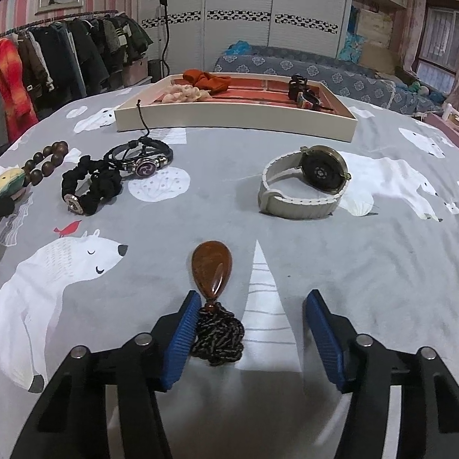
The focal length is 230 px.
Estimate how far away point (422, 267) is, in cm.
14.6
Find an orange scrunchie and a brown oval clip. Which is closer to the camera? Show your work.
Orange scrunchie: at (202, 80), depth ≈ 34.6 cm
Brown oval clip: at (210, 259), depth ≈ 13.7 cm
Depths: 13.7 < 34.6
Answer: brown oval clip
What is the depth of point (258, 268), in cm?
14.2
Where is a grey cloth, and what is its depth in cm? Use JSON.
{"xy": [406, 277], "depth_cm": 14.0}
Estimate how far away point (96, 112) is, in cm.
33.9
